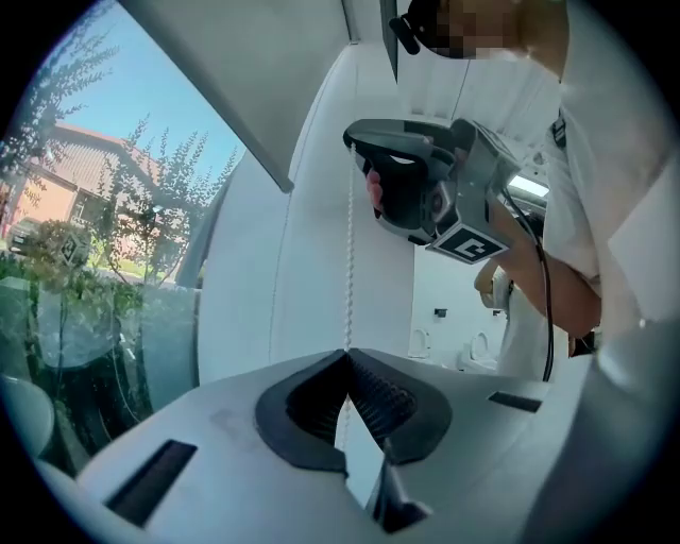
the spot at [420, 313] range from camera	2268 mm
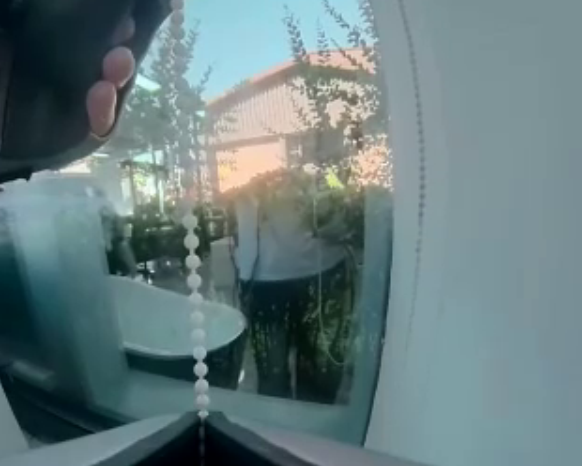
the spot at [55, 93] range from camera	86 mm
